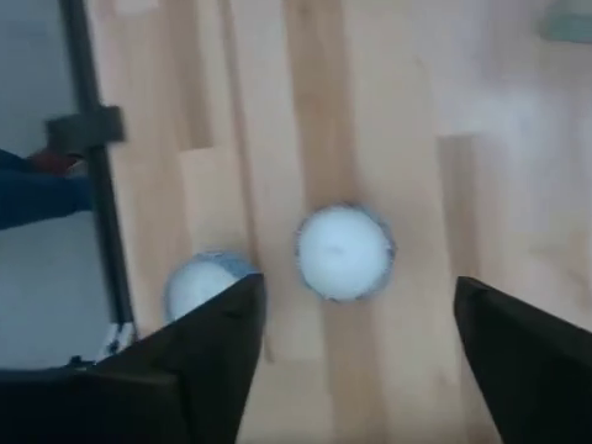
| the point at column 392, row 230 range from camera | 26.3 cm |
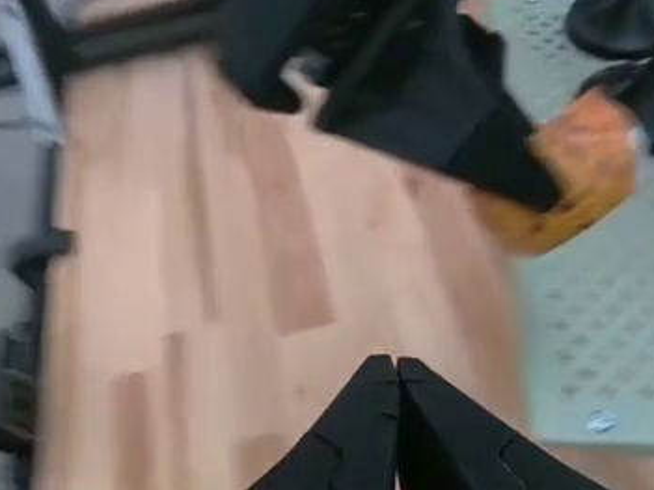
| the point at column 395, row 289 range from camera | 47.6 cm |
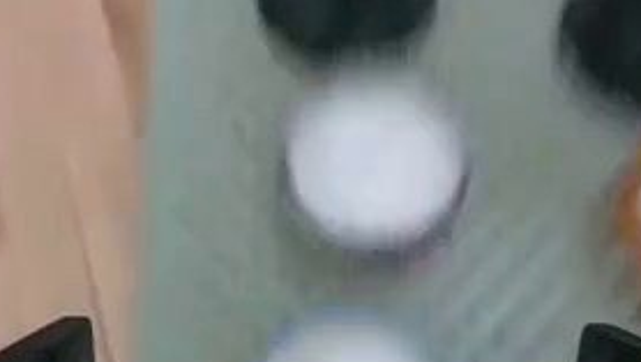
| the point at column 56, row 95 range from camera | 41.2 cm |
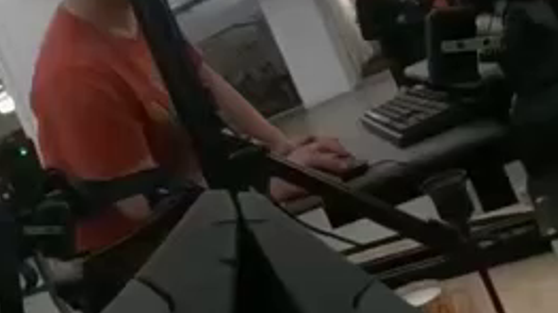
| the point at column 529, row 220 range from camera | 80.8 cm |
